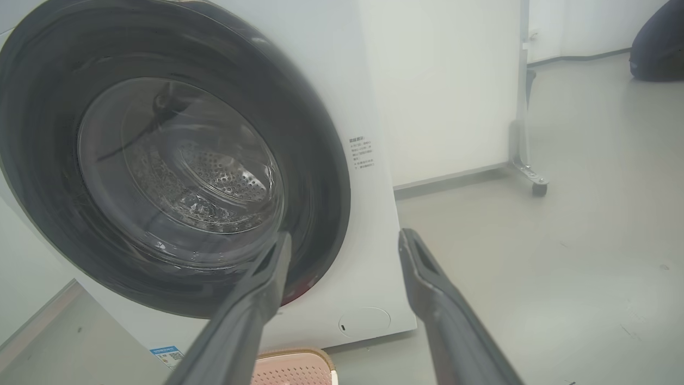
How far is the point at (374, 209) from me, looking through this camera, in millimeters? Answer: Around 406 mm
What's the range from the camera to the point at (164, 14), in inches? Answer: Around 10.6 in
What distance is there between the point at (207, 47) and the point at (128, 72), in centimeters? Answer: Around 10.5 cm
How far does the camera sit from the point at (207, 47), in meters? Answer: Around 0.292 m
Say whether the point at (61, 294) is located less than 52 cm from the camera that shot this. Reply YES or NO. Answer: NO
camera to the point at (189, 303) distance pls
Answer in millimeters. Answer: Around 450 mm
